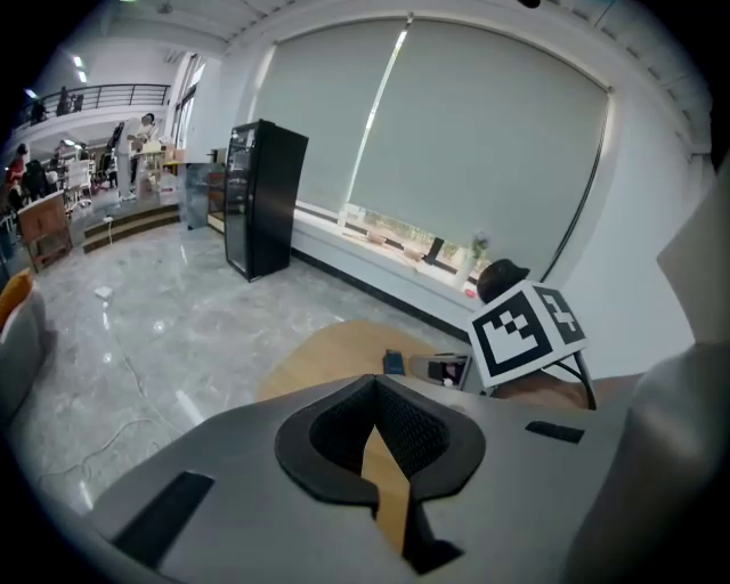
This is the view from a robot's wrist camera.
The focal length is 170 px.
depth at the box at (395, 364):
15 in.
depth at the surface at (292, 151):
34 in.
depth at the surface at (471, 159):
35 in.
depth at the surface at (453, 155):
37 in.
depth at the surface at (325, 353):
15 in.
